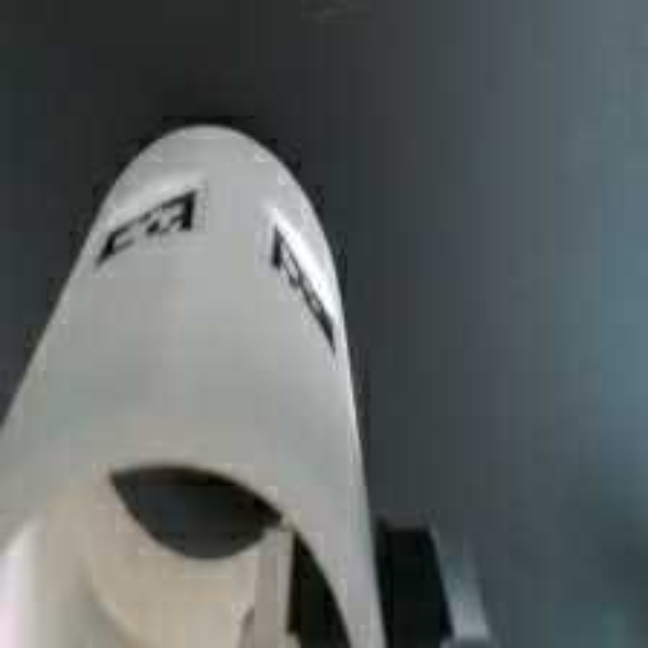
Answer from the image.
[request] Which of the two, pixel (377,96) or pixel (574,542), is further from the camera?
[reply] pixel (574,542)
[request] Please tell me the depth of pixel (322,102) as seen from the camera. (in millimeters) Digits only.
[reply] 149
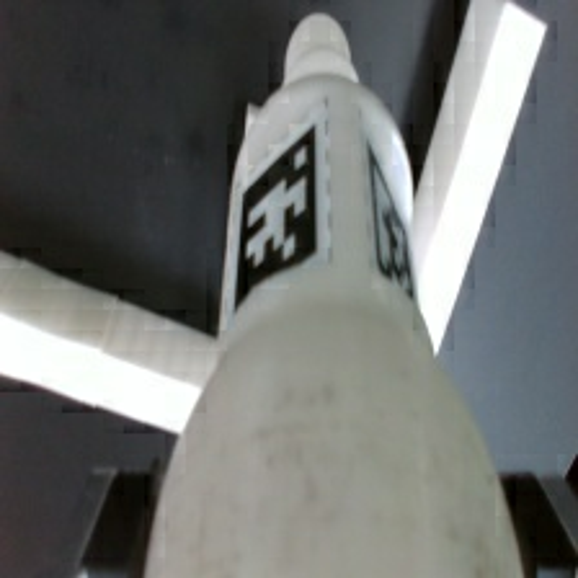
[request] Which of the two, pixel (470,210) or pixel (548,465), is further from the camera?
[reply] pixel (548,465)
[request] Please tell me the depth of pixel (68,499) as seen from the camera. (in millimeters) Digits only.
[reply] 275
